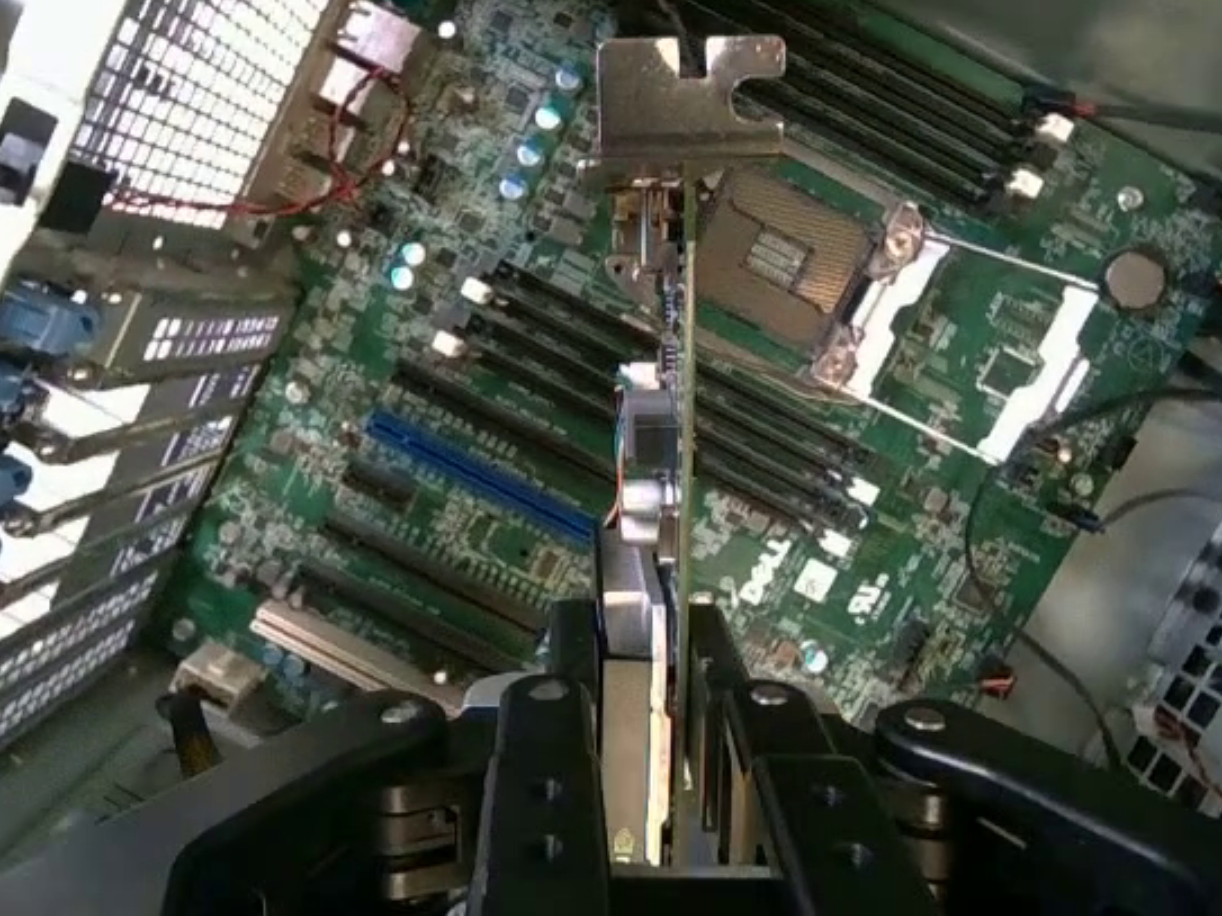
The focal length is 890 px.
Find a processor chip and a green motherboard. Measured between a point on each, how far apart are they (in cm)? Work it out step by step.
Processor chip: at (779, 257), depth ~ 30.6 cm
Green motherboard: at (415, 489), depth ~ 32.0 cm
Difference across the image ~ 15.2 cm
Depth difference = 32.0 - 30.6 = 1.4 cm
Total distance = sqrt(difference across the image**2 + depth difference**2) = sqrt(15.2**2 + 1.4**2) = 15.3 cm
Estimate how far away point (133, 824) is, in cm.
8.0
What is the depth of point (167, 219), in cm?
24.4
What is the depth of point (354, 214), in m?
0.311
